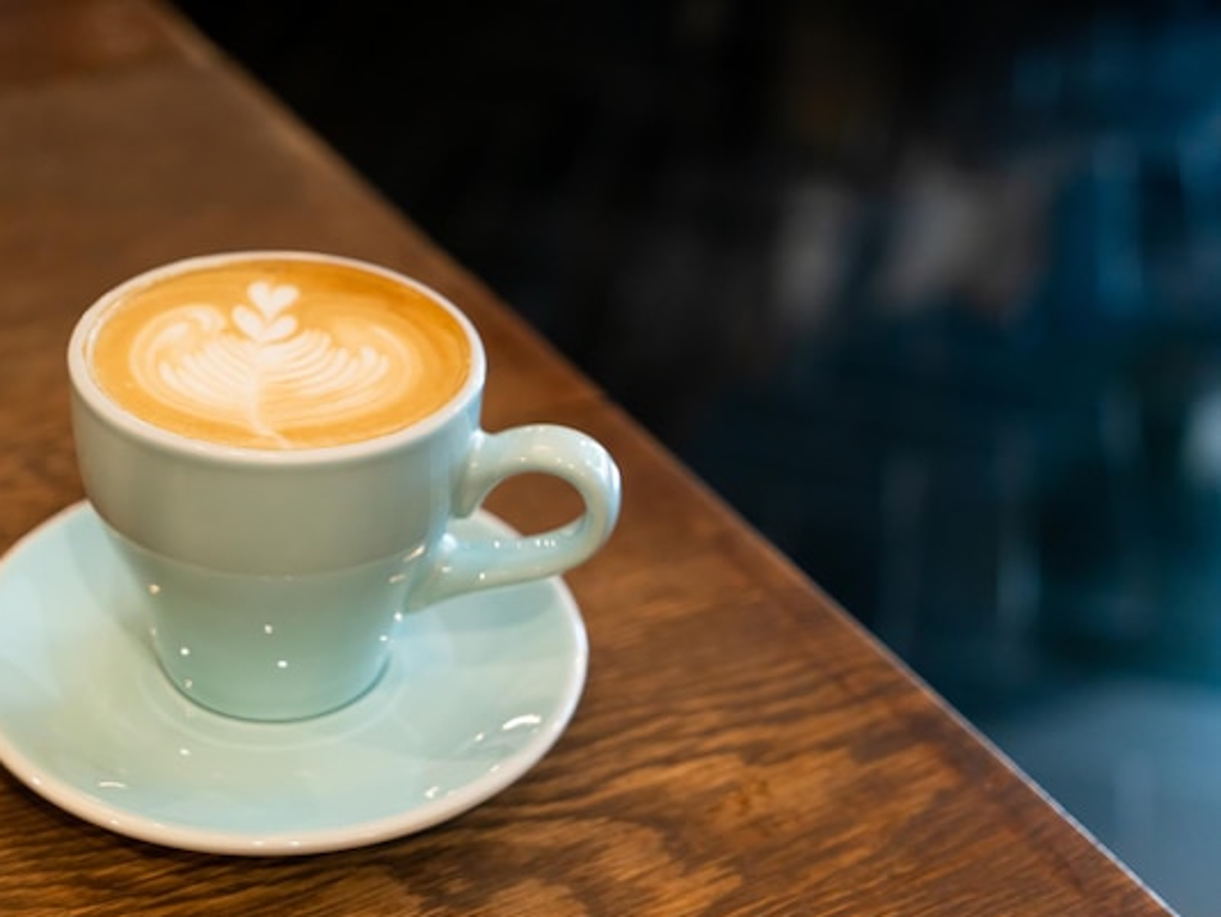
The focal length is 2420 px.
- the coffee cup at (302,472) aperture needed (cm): 10.6
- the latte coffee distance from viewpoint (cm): 55.3
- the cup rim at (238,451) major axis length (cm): 9.0
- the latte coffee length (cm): 8.7
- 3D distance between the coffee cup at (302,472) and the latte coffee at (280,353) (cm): 5.2
